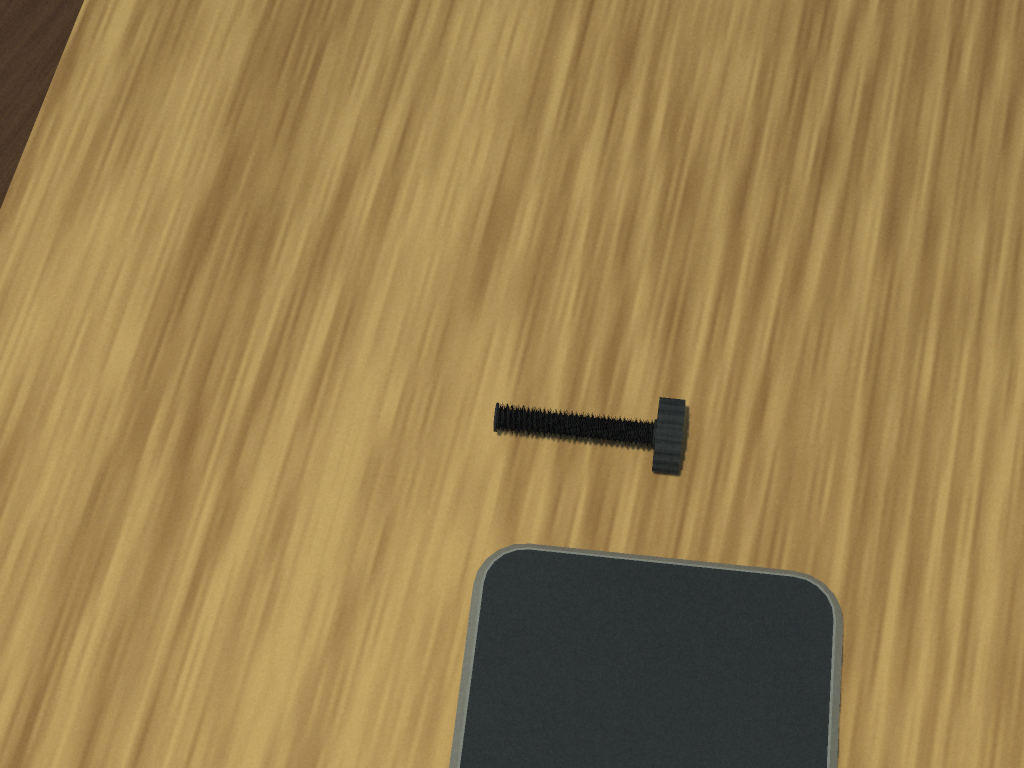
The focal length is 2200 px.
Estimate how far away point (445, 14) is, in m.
0.482
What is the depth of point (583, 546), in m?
0.420
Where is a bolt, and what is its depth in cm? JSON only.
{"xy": [604, 428], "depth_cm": 42.2}
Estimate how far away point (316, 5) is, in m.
0.483
